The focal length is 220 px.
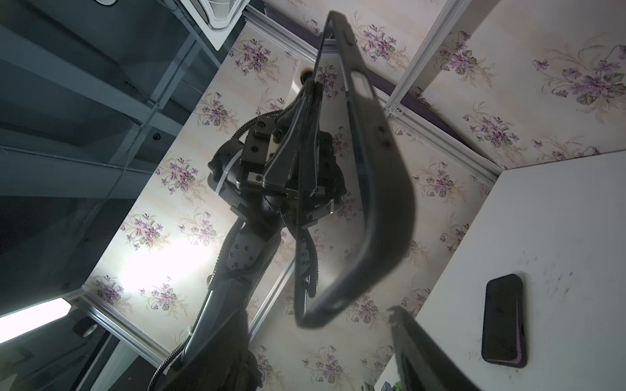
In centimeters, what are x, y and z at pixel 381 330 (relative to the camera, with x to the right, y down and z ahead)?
(21.4, 40.7, 70.1)

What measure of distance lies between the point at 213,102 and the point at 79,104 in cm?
235.3

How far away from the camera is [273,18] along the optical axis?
75.3cm

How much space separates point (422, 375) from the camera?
6.8 centimetres

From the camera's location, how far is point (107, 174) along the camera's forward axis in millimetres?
2136

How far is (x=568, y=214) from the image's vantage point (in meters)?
0.406

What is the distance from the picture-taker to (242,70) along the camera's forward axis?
74.3 centimetres

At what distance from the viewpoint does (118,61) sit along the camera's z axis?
220.1 centimetres

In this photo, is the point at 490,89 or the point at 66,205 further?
the point at 66,205

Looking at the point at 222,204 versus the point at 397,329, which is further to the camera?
the point at 222,204

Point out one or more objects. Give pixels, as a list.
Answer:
- phone case (375, 189)

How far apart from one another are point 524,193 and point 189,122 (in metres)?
0.980

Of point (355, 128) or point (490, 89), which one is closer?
point (355, 128)

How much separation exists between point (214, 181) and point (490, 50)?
56.8 centimetres

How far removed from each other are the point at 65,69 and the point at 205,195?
1.727m

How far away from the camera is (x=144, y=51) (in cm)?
220.6

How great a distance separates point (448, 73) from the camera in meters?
0.553

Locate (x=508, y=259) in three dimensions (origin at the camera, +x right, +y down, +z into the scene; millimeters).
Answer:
(412, 129, 468)
